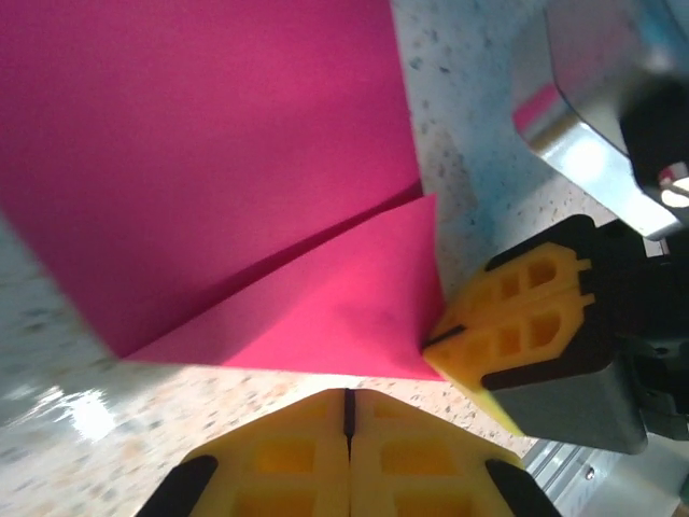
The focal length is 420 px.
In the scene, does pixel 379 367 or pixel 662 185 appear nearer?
pixel 662 185

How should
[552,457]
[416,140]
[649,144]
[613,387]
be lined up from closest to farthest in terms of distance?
[649,144], [613,387], [416,140], [552,457]

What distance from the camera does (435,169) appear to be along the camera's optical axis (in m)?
0.134

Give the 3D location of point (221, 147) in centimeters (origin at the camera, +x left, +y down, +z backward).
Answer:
(2.7, -2.4, -9.2)

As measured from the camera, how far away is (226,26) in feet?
0.282

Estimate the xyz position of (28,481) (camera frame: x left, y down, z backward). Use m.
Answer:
(0.067, 0.048, -0.088)

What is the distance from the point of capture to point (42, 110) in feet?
0.237

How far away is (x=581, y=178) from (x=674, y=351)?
52 mm

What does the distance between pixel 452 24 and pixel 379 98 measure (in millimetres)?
34

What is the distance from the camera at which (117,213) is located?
8.4cm

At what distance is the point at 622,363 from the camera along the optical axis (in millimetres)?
99

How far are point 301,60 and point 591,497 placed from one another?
422 millimetres

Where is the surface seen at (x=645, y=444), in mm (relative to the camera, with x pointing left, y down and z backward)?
(-88, 54, -121)

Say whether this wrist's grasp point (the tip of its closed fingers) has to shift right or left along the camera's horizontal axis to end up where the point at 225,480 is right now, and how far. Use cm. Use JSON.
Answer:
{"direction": "left", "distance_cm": 1.8}

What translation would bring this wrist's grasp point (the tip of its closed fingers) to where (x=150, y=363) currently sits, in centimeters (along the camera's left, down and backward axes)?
(4.6, -1.0, -0.4)

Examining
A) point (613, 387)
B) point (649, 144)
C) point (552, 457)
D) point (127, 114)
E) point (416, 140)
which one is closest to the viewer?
point (649, 144)

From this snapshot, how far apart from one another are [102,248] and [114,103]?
0.093 feet

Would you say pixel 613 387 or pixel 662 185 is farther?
pixel 613 387

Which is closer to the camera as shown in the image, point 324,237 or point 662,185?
point 662,185

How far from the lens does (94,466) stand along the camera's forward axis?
0.096 meters

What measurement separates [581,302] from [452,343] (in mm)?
45

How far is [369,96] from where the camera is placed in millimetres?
112

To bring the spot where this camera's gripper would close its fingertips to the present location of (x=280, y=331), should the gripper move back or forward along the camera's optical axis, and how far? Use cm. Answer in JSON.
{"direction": "forward", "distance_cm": 2.2}

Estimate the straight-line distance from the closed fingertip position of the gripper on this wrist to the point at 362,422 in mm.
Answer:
21

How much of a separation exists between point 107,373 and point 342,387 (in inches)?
2.80

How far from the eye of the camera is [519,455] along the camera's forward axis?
242mm

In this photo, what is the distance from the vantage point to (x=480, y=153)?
14.5cm
